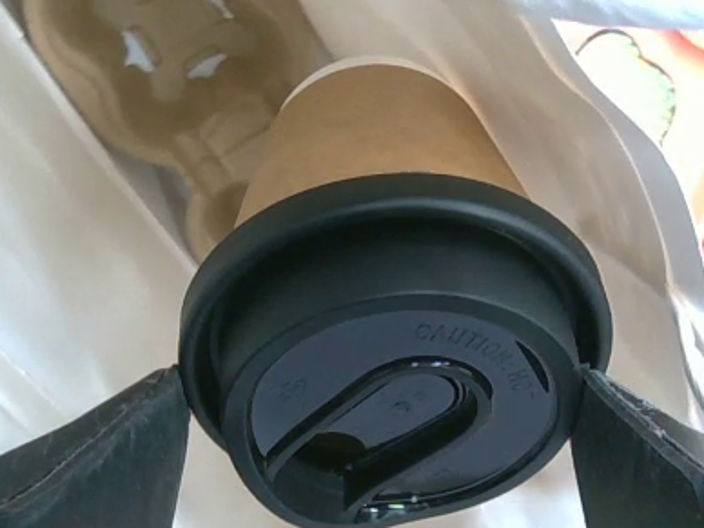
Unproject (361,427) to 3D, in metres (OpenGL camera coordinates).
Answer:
(0.002, -0.032, -0.138)

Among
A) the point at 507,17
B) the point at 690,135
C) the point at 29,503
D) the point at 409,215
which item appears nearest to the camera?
the point at 29,503

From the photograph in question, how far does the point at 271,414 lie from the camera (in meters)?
0.131

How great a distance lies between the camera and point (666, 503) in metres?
0.094

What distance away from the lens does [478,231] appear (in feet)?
0.402

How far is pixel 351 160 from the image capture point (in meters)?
0.139

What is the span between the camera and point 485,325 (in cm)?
11.8

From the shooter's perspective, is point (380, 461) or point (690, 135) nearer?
point (380, 461)

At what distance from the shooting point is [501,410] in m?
0.133

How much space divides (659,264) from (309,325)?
103 mm

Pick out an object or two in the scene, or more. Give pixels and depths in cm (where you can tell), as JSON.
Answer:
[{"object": "takeout coffee", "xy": [391, 356], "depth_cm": 12.4}, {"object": "moulded cardboard cup carrier", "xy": [164, 20]}]

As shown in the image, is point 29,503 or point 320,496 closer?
point 29,503

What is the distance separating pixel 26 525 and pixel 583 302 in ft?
0.319

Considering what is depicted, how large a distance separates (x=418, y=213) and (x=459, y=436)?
4.6 cm

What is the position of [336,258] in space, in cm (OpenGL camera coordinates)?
(-0.2, 0.1, -12.0)

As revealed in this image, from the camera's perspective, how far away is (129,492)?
112 mm

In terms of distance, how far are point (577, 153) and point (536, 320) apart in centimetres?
7.1

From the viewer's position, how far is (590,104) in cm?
16.4
